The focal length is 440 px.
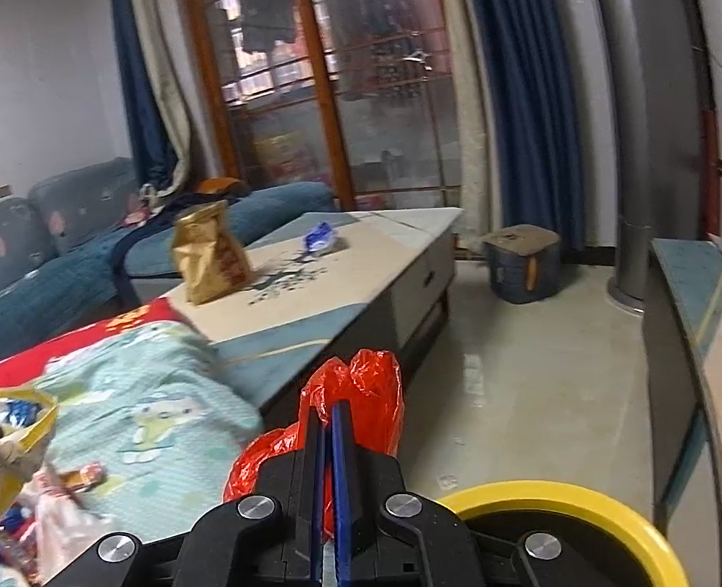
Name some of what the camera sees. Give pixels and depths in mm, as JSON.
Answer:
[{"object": "crumpled red plastic bag", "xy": [364, 398], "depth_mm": 131}, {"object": "gold bag", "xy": [210, 254], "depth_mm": 1106}, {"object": "bin", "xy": [573, 506], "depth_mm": 319}, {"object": "blue wrapper", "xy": [321, 237], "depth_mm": 1326}, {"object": "low table", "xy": [357, 261], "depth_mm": 1243}]

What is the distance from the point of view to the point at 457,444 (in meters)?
1.091

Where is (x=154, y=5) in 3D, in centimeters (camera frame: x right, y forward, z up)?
(-132.3, 228.5, 197.5)

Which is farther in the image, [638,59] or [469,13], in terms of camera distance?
[469,13]

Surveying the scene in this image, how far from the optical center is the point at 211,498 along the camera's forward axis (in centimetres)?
31.4

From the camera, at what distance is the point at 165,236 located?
1.970m

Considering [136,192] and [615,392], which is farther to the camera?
[136,192]

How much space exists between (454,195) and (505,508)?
2.163m

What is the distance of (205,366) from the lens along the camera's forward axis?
22.04 inches

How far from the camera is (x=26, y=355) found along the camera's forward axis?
653 mm

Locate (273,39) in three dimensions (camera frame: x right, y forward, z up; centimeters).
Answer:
(-50.4, 238.8, 158.4)

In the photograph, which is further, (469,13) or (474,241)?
(474,241)

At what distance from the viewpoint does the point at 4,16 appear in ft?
6.536

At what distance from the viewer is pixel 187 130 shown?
2532 millimetres

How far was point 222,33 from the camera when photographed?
8.163ft

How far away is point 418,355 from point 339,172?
145.1cm

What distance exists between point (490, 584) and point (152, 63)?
3.057m

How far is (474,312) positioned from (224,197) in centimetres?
153.7
